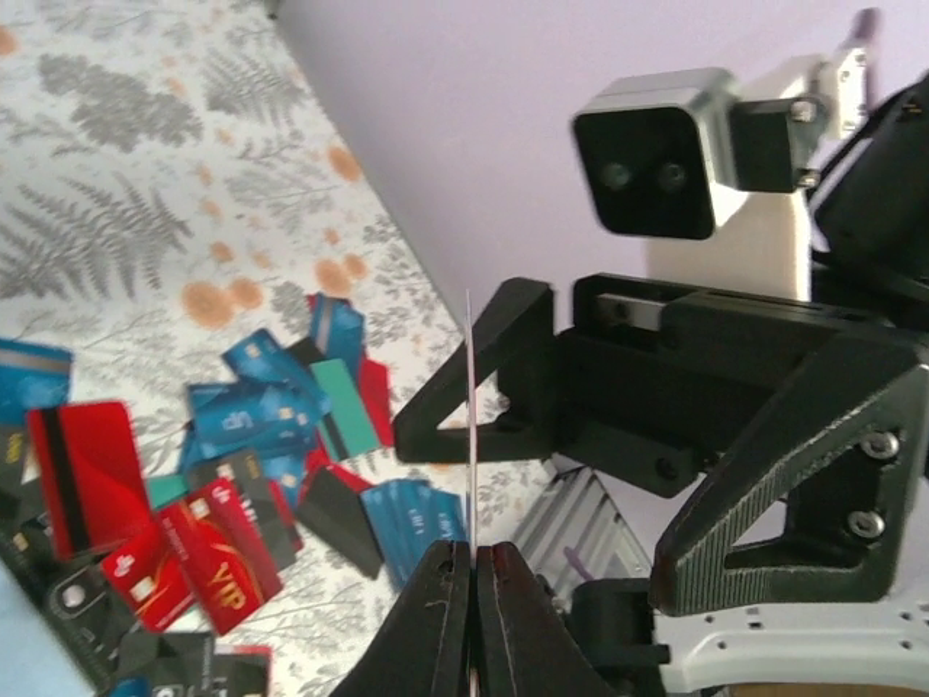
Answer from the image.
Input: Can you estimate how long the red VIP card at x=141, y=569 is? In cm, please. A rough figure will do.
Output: 5
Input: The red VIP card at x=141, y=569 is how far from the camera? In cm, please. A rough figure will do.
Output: 36
